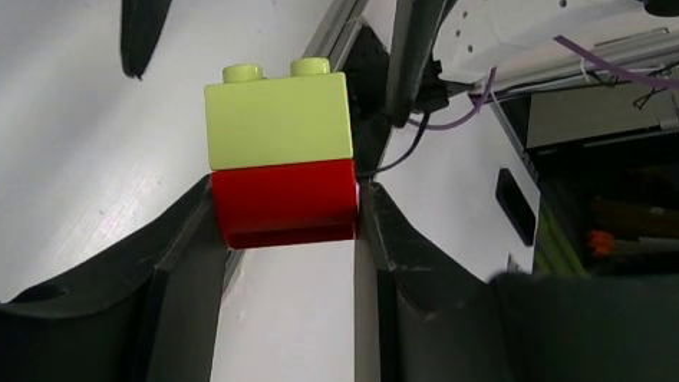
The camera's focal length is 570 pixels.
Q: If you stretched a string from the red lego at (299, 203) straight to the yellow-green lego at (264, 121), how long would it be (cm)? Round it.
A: Estimated: 2cm.
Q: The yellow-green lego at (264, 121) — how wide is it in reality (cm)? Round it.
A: 2cm or so.
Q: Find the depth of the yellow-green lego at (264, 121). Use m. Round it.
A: 0.13m.
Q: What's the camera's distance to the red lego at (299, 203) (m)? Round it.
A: It's 0.13m away.
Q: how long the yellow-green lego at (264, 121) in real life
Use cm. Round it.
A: 3cm.
